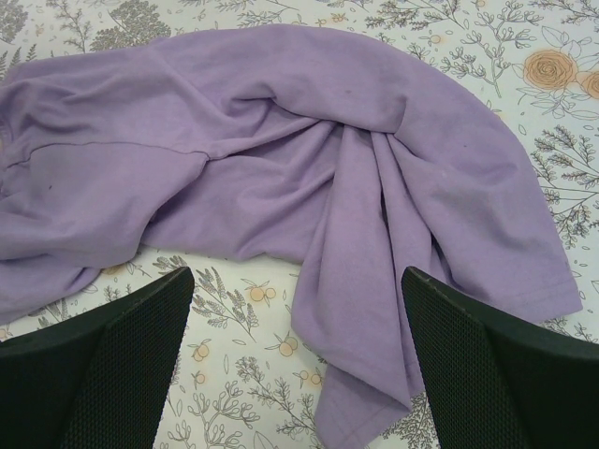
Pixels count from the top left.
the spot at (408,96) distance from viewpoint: 278 mm
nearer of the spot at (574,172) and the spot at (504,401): The spot at (504,401)
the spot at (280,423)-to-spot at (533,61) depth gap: 46 mm
